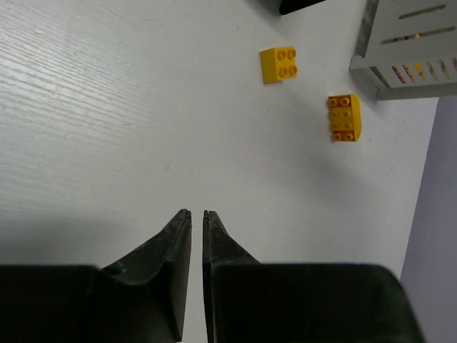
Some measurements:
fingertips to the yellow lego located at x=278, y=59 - 0.221 metres
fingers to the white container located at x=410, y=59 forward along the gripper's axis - 0.266 metres
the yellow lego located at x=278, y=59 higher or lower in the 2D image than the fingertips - higher
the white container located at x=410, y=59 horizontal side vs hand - right
